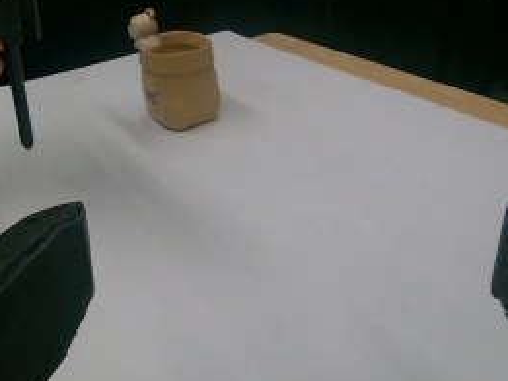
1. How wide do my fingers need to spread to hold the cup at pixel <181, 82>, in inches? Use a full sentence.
To fit around the cup at pixel <181, 82>, the fingers should spread 2.7 in.
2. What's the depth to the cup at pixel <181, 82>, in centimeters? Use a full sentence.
The camera is separated from the cup at pixel <181, 82> by 39.7 cm.
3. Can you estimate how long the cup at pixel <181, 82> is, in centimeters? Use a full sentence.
The overall length of the cup at pixel <181, 82> works out to 10.5 cm.
